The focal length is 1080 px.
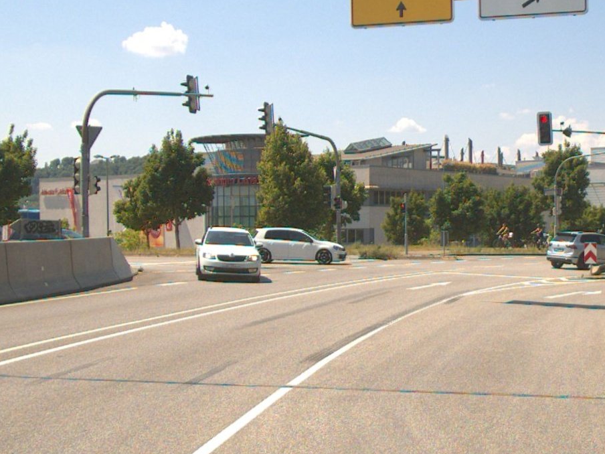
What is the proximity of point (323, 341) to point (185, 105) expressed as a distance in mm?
27369

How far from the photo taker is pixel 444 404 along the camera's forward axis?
10.2 m

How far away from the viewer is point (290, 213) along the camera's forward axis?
7225 centimetres

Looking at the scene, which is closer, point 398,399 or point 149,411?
point 149,411

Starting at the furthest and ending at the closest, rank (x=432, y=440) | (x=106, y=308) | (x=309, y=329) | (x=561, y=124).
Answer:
(x=561, y=124), (x=106, y=308), (x=309, y=329), (x=432, y=440)

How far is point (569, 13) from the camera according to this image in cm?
2565

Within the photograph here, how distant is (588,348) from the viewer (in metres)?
15.4

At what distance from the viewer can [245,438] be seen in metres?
8.37

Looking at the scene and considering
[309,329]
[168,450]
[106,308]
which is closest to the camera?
[168,450]

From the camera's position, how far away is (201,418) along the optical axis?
930 centimetres

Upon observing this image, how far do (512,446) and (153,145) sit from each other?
7033cm

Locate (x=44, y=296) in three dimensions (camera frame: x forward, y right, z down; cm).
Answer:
(2435, -561, 145)

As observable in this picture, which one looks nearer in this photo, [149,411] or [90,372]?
[149,411]

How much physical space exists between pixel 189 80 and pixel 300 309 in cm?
2167

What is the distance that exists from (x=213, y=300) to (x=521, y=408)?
48.7ft

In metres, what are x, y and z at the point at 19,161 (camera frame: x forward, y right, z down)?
(72.96, -18.31, -4.09)

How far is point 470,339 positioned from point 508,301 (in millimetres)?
10428

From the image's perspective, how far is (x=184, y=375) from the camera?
1221 centimetres

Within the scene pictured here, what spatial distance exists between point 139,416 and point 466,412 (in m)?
2.93

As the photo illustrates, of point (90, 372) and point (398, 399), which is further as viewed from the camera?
point (90, 372)

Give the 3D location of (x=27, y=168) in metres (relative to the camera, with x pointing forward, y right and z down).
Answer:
(72.83, -17.81, -3.62)

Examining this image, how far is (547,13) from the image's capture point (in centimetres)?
2587

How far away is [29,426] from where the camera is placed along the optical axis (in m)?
8.90
